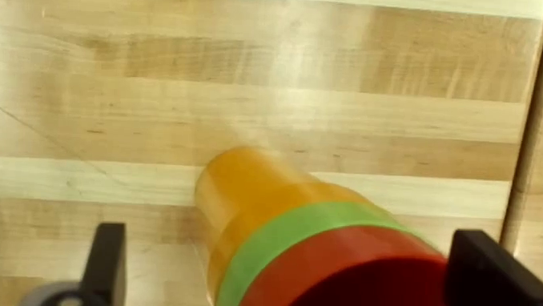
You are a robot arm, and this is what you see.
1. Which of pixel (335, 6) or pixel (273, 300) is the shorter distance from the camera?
pixel (273, 300)
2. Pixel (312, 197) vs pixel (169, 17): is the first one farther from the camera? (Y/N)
N
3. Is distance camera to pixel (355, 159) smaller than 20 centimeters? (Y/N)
N
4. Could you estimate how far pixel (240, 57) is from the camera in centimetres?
35.7 centimeters
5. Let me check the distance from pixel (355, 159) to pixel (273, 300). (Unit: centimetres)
22.2 centimeters
